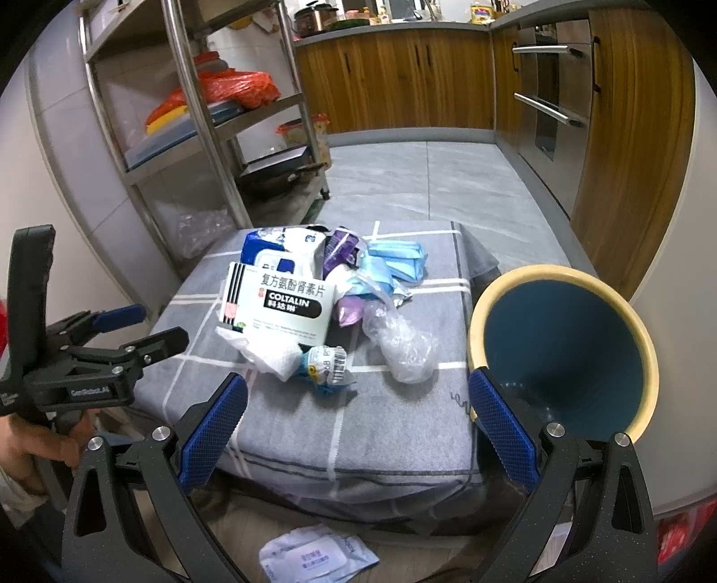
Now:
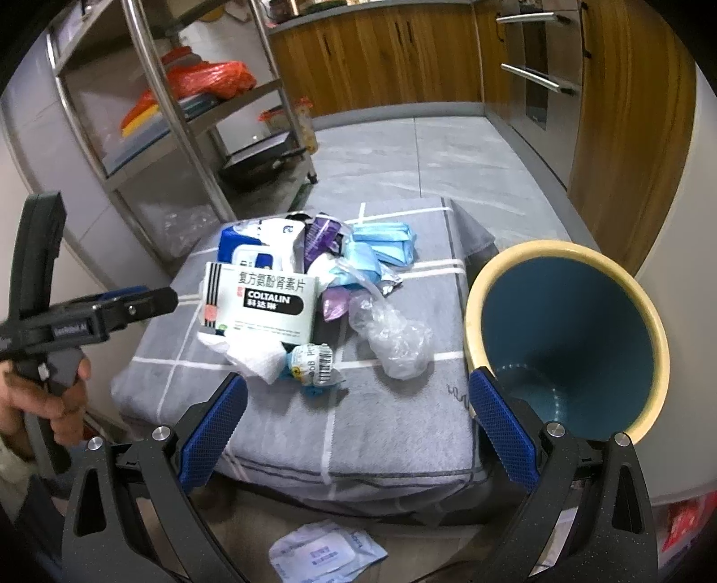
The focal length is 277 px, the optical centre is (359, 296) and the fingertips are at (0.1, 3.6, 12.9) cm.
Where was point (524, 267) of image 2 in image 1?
[526, 288]
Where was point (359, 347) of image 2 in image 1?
[369, 353]
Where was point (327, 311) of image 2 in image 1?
[342, 318]
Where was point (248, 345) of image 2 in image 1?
[266, 342]
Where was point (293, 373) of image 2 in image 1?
[308, 372]
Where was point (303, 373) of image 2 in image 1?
[318, 372]
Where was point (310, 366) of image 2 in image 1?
[325, 365]
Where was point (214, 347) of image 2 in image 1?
[233, 342]
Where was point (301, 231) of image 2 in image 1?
[322, 242]
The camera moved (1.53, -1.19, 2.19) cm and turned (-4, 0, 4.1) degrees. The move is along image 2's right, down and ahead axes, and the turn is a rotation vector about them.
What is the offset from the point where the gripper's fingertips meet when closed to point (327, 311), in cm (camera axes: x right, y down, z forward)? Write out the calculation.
In image 1: (342, 318)
Lens distortion: small
With the camera's turn undone = (342, 318) rotated by (4, 0, -4.1) degrees = (343, 300)
Shift in x = 343 - 327 = 16 px
Pixels from centre = 343 - 359 = -16 px
Depth = (focal length · move right - pixels from centre · move ahead) / shift = (277 · 1.53 - (-16) · 2.19) / 16 = (423.81 - (-35.04)) / 16 = 458.85 / 16 = 28.7 cm
Right of the camera = (x - centre x) · depth / focal length = (327 - 359) · 28.7 / 277 = -3.3 cm
Down from the camera = (y - centre y) · depth / focal length = (311 - 296) · 28.7 / 277 = 1.6 cm
From the fingertips = (right, down, depth) - fingertips = (-3.3, 1.6, 28.7) - (0.1, 3.6, 12.9) = (-3.4, -2.0, 15.8) cm
Between the fingers? no
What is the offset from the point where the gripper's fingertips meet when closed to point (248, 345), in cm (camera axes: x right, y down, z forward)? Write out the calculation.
In image 1: (266, 342)
Lens distortion: too large to triangulate
Depth by eye ≈ 23.9 cm
Right of the camera ≈ -10.3 cm
Down from the camera ≈ 4.5 cm
From the fingertips = (right, down, depth) - fingertips = (-10.3, 4.5, 23.9) - (0.1, 3.6, 12.9) = (-10.4, 0.9, 11.0) cm
Between the fingers? no
